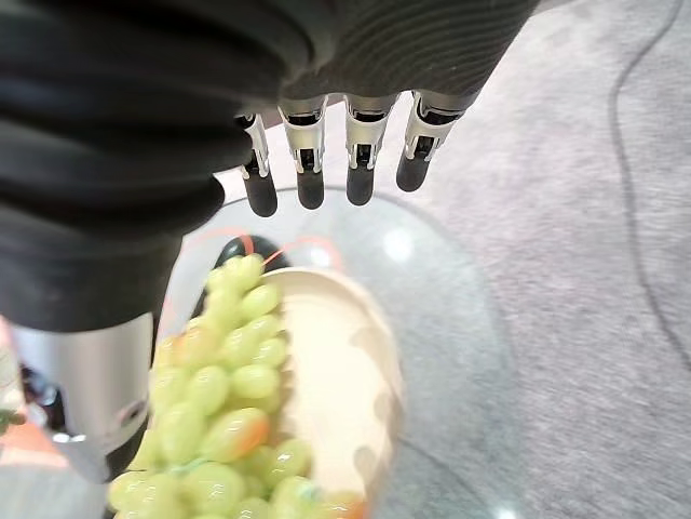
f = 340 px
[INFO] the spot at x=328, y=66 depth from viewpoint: 8.6 cm
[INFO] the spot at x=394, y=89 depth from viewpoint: 9.5 cm
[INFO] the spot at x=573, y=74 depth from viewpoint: 73.6 cm
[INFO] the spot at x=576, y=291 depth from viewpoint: 54.4 cm
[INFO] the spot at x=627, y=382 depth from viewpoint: 46.9 cm
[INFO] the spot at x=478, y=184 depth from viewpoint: 71.1 cm
